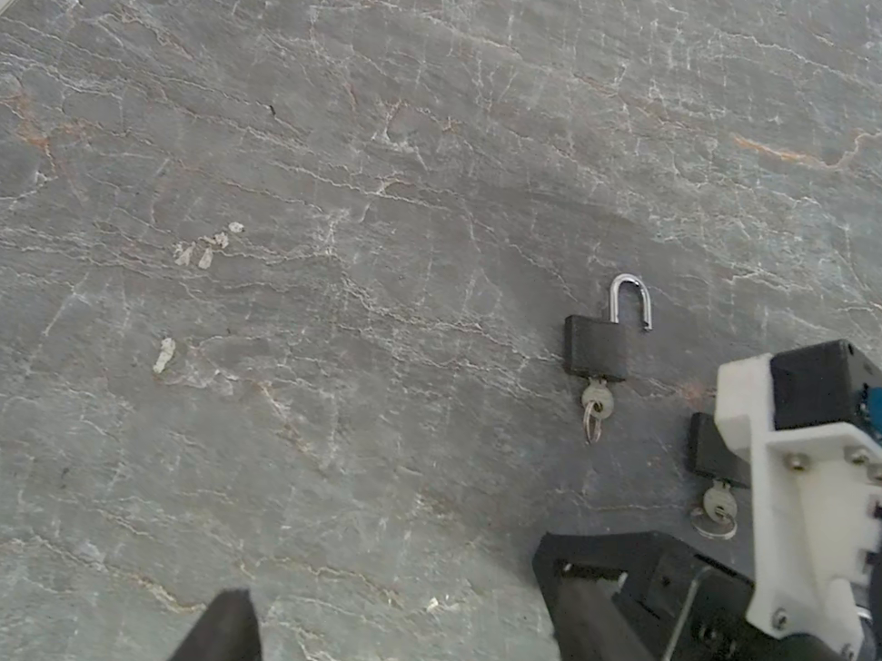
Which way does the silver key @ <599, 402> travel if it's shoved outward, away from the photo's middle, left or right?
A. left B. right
B.
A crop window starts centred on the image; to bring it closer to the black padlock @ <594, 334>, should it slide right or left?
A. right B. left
A.
